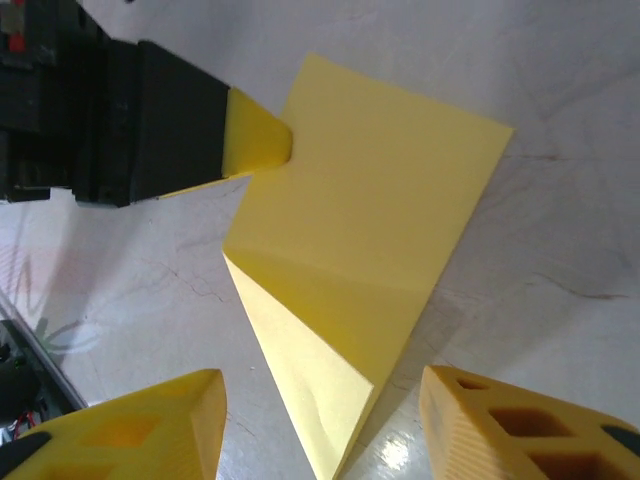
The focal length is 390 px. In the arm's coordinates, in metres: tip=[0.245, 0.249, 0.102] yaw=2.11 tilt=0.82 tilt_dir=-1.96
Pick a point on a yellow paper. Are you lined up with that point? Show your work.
Yellow paper: at (343, 237)
Going straight down, the gripper lands at: (437, 351)
Offset right in the image ≈ -0.039 m
Offset up in the image ≈ 0.052 m
Image right, in the arm's axes = (cos(yaw), sin(yaw)) = (cos(2.11), sin(2.11)) = (-0.513, 0.858)
Image up, in the arm's axes = (-sin(yaw), cos(yaw)) = (-0.858, -0.513)
Move = offset right × image right + offset up × image up = -0.039 × (-0.513, 0.858) + 0.052 × (-0.858, -0.513) = (-0.025, -0.060) m
Target = tip + move = (0.245, 0.249) + (-0.025, -0.060) = (0.220, 0.189) m
Distance to move = √((-0.025)² + (-0.060)²) = 0.065 m
Lined up (within 0.02 m)? 0.065 ≥ 0.02, so no
